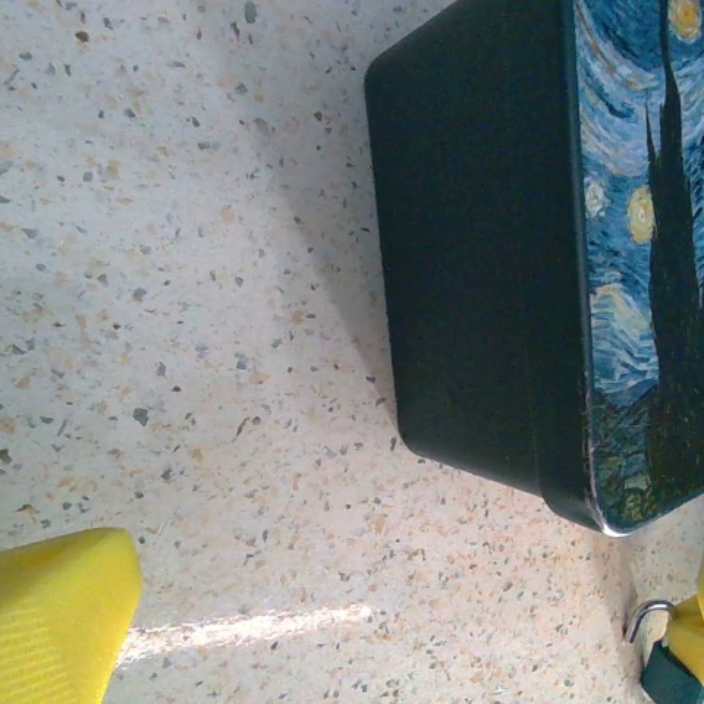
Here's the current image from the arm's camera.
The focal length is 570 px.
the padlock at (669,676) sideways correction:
11.2 cm to the right
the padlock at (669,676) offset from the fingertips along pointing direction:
9.2 cm
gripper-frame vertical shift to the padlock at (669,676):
16.9 cm down
